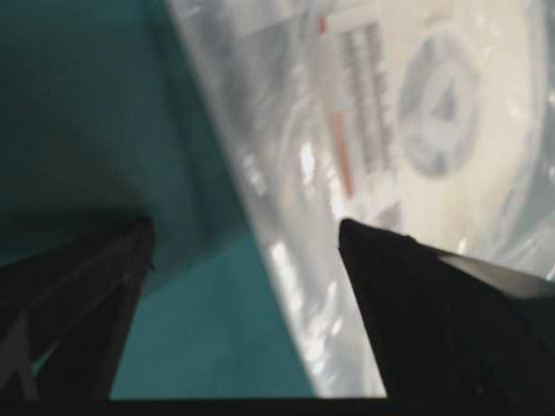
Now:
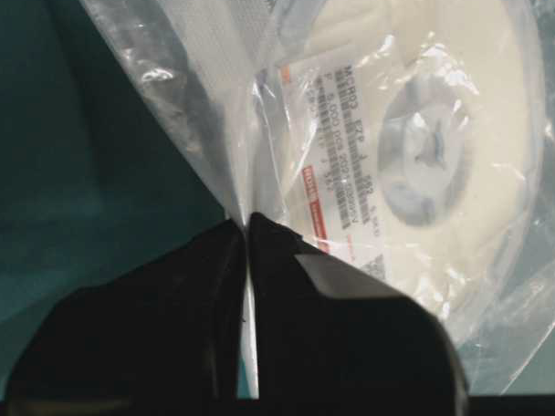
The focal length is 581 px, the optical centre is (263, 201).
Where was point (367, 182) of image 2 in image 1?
[389, 133]
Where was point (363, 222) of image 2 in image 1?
[384, 169]
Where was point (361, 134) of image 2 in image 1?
[385, 86]
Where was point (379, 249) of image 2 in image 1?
[397, 196]
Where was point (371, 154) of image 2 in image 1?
[392, 106]
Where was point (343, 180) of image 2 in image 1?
[368, 128]
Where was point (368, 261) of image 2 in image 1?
[386, 207]
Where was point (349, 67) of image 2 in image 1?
[375, 23]
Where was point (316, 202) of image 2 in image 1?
[344, 144]
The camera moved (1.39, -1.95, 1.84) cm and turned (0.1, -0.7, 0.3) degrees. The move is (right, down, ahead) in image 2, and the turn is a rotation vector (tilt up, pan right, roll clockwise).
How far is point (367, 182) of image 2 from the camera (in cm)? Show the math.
In image 1: (389, 133)
Lens distortion: small
Corrected for the turn = (389, 133) rotated by (-0.1, 0.7, -0.3) degrees = (396, 133)
Disparity in y = 133 - 182 = -49 px
Pixels from centre = 133 - 201 = -68 px
Depth = (focal length · move down - pixels from centre · move ahead) / disparity = (581 · (-1.95) - (-68) · 1.84) / (-49) = (-1132.95 - (-125.12)) / (-49) = -1007.83 / (-49) = 20.6 cm
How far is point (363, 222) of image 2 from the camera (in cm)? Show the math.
In image 1: (384, 169)
Lens distortion: small
Corrected for the turn = (384, 169) rotated by (-0.1, 0.7, -0.3) degrees = (391, 169)
Disparity in y = 169 - 222 = -53 px
Pixels from centre = 169 - 201 = -32 px
Depth = (focal length · move down - pixels from centre · move ahead) / disparity = (581 · (-1.95) - (-32) · 1.84) / (-53) = (-1132.95 - (-58.88)) / (-53) = -1074.07 / (-53) = 20.3 cm
